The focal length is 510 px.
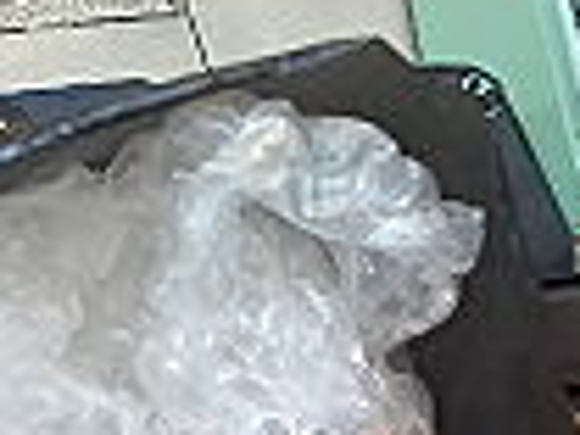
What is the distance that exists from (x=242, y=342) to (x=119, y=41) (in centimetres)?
77.6

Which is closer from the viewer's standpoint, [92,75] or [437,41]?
[92,75]

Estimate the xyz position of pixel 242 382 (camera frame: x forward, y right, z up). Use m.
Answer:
(0.133, -0.013, -0.044)

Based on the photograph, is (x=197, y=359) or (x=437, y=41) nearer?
(x=197, y=359)

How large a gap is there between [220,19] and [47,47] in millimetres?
292

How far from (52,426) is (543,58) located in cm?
86.5

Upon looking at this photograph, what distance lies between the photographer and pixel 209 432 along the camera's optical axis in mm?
130

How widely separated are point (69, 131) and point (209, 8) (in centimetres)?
81.1

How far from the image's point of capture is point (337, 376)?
0.14 meters

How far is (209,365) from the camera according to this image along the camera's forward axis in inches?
5.20

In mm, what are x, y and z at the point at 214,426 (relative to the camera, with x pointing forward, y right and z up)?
(130, -20, -55)

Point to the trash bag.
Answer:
(248,303)

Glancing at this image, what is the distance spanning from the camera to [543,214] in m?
0.61

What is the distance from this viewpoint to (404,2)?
107.6 cm

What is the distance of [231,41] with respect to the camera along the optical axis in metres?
0.88

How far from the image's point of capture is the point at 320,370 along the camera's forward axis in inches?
5.50

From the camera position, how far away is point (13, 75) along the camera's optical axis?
0.72 metres
